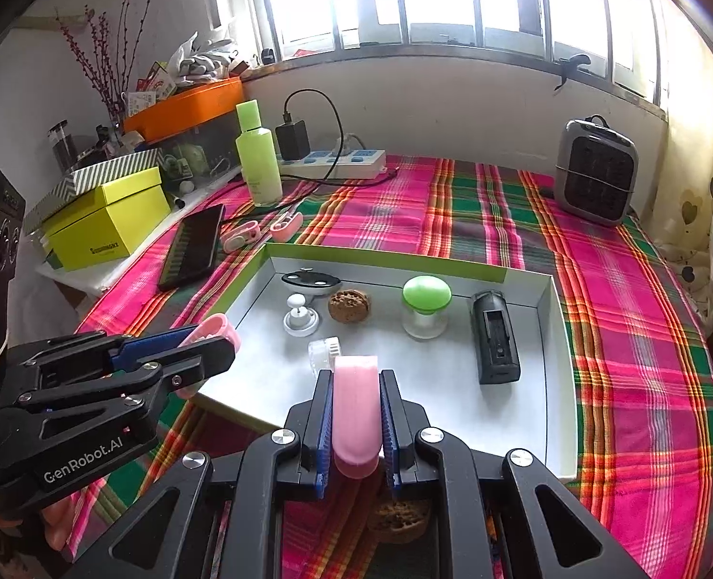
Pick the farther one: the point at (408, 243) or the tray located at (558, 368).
The point at (408, 243).

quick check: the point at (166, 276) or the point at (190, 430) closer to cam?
The point at (190, 430).

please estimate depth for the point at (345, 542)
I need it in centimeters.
10.9 centimeters.

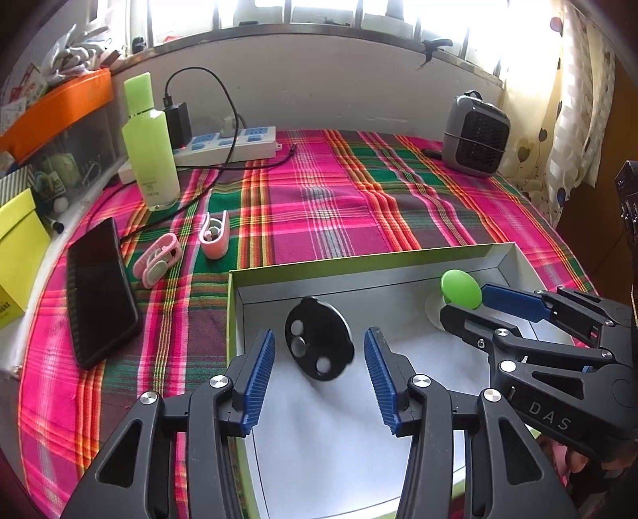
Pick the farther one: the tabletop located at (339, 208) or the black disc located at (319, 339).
The tabletop.

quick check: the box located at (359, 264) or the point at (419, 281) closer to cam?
The box located at (359, 264).

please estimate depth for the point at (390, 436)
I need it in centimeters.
11.1 centimeters.

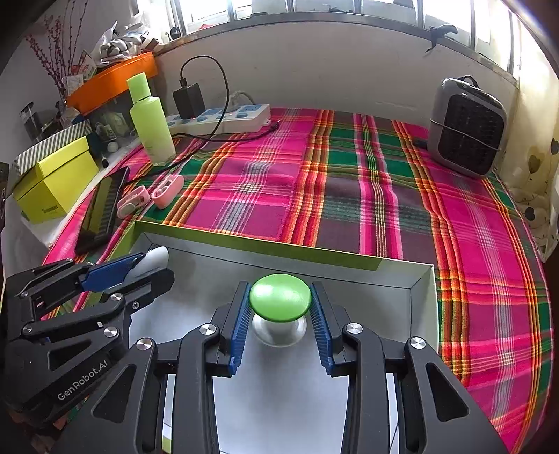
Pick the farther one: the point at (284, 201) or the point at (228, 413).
The point at (284, 201).

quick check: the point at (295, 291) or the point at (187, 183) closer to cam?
The point at (295, 291).

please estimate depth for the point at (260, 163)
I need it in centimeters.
25.1 centimeters.

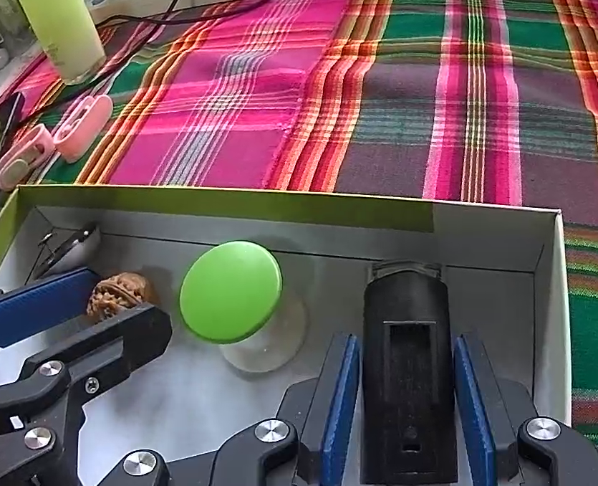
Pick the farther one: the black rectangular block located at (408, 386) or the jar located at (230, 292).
The jar.

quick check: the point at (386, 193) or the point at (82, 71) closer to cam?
The point at (386, 193).

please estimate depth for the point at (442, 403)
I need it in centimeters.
10.2 centimeters.

